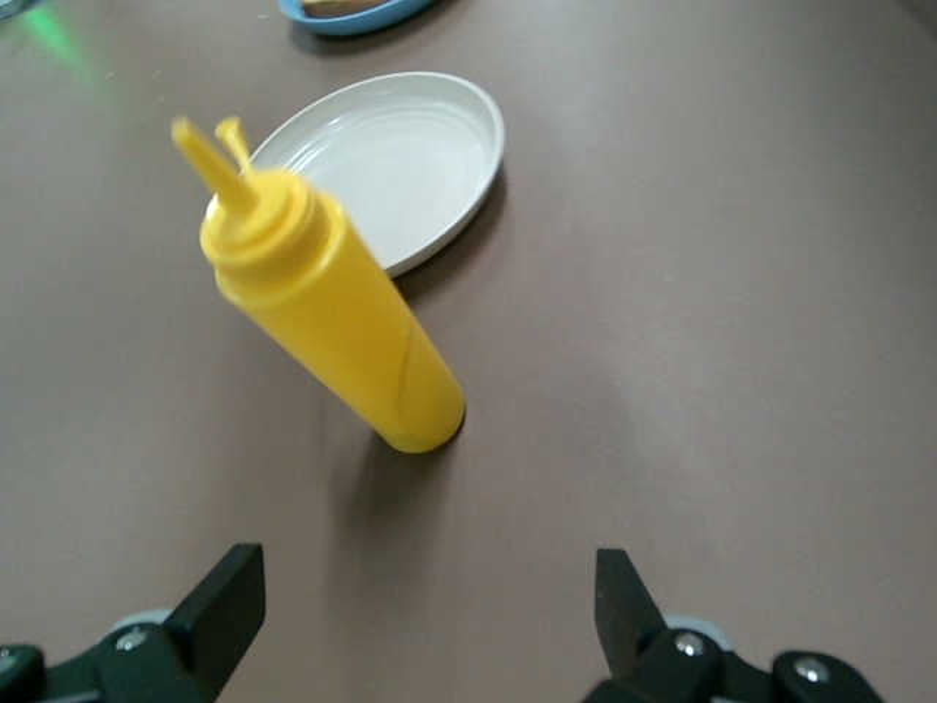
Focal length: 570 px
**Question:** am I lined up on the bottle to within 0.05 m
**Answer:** No

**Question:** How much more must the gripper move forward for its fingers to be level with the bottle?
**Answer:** It's 0.009 m.

